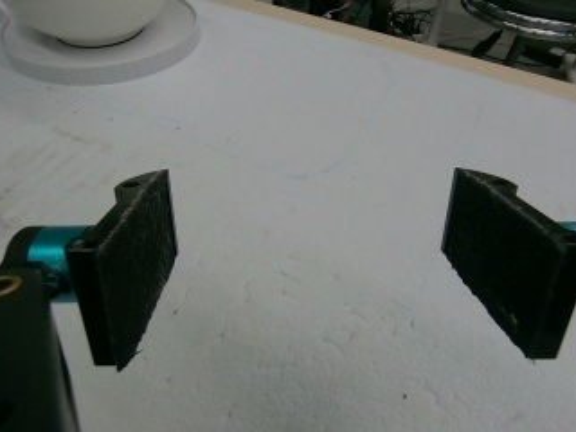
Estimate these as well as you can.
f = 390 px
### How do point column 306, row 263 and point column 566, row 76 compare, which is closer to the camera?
point column 306, row 263

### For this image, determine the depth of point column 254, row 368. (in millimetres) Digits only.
163

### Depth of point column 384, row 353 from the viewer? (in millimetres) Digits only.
169

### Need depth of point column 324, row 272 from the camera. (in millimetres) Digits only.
196

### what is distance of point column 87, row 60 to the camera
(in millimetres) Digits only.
298

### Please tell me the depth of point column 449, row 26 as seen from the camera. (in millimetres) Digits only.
1918

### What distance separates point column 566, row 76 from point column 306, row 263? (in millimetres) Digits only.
1894

